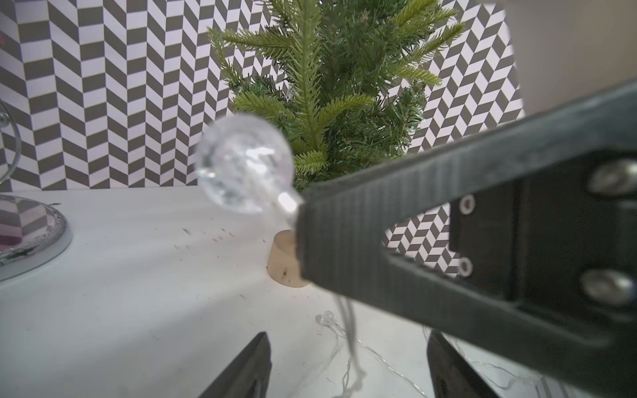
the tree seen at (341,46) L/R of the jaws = right
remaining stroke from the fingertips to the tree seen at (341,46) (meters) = 0.21
